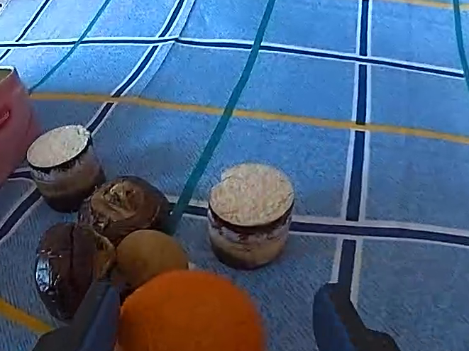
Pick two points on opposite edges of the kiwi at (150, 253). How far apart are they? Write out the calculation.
Real size ≈ 2.5 cm
Opposite edges: (116, 267), (179, 243)
Apparent size = √((179 - 116)² + (267 - 243)²) = 67 px
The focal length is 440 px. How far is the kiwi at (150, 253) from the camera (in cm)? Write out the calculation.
Distance = focal length · real size / apparent size = 440 · 2.5 / 67 = 16.4 cm
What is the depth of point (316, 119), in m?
0.246
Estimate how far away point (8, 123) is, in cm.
22.6
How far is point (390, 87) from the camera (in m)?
0.263
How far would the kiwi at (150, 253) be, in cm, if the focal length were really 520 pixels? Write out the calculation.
Distance = focal length · real size / apparent size = 520 · 2.5 / 67 = 19.4 cm
